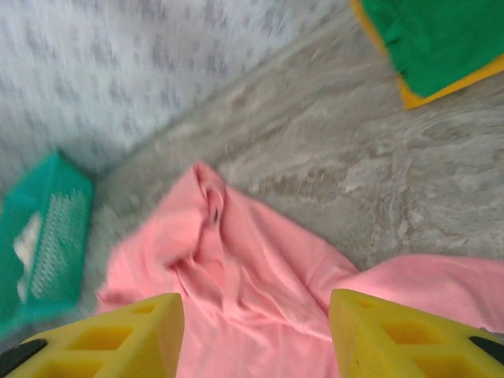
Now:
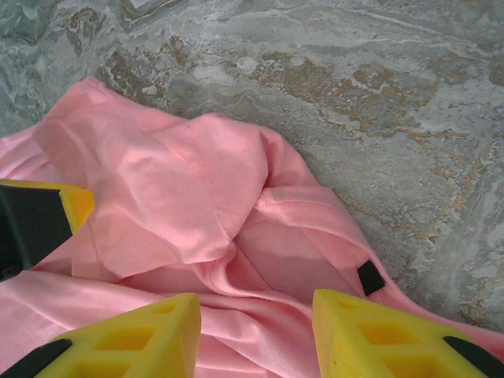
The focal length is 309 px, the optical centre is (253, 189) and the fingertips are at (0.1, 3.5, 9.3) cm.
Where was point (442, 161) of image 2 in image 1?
[362, 202]
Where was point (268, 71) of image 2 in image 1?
[265, 188]
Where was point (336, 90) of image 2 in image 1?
[300, 186]
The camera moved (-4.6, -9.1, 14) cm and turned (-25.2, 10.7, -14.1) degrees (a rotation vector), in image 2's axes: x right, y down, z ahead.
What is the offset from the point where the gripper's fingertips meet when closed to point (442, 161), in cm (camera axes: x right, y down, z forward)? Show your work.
Match in image 1: (362, 202)
Lens distortion: small
Corrected for the turn = (362, 202) rotated by (25.2, -10.7, 14.1) degrees = (316, 84)
Disparity in x = 316 - 442 = -126 px
Pixels from centre = 316 - 253 = 63 px
Depth = (focal length * move right - pixels from centre * move ahead) / disparity = (309 * (-4.6) - 63 * 14) / (-126) = (-1421.4 - 882) / (-126) = -2303.4 / (-126) = 18.3 cm
Right of the camera: about 11.4 cm
Down from the camera: about -1.7 cm
Offset = (right, down, depth) - fingertips = (11.4, -1.7, 18.3) - (0.1, 3.5, 9.3) = (11.3, -5.2, 9.0) cm
Between the fingers? no
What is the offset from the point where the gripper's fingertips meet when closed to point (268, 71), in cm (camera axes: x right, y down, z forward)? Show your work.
Match in image 1: (265, 188)
Lens distortion: small
Corrected for the turn = (265, 188) rotated by (25.2, -10.7, 14.1) degrees = (223, 38)
Disparity in x = 223 - 268 = -45 px
Pixels from centre = 223 - 253 = -30 px
Depth = (focal length * move right - pixels from centre * move ahead) / disparity = (309 * (-4.6) - (-30) * 14) / (-45) = (-1421.4 - (-420)) / (-45) = -1001.4 / (-45) = 22.3 cm
Right of the camera = (x - centre x) * depth / focal length = (268 - 253) * 22.3 / 309 = 1.1 cm
Down from the camera = (y - centre y) * depth / focal length = (71 - 189) * 22.3 / 309 = -8.5 cm
Offset = (right, down, depth) - fingertips = (1.1, -8.5, 22.3) - (0.1, 3.5, 9.3) = (1.0, -12.0, 13.0) cm
Between the fingers? no
